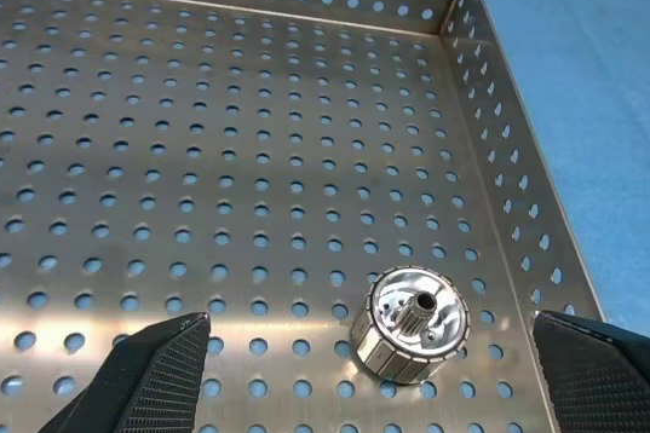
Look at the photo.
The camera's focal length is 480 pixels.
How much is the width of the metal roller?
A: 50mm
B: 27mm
A
